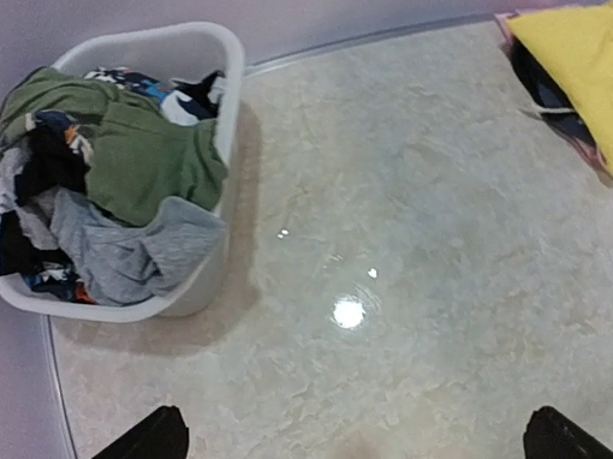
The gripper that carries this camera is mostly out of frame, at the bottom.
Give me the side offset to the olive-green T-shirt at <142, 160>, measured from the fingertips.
20.5 cm left, approximately.
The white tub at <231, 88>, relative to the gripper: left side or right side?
Going by the photo, left.
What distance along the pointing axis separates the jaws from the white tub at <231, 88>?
Roughly 34.0 cm ahead of the tips.
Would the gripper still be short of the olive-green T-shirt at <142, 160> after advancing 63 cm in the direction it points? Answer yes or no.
No.
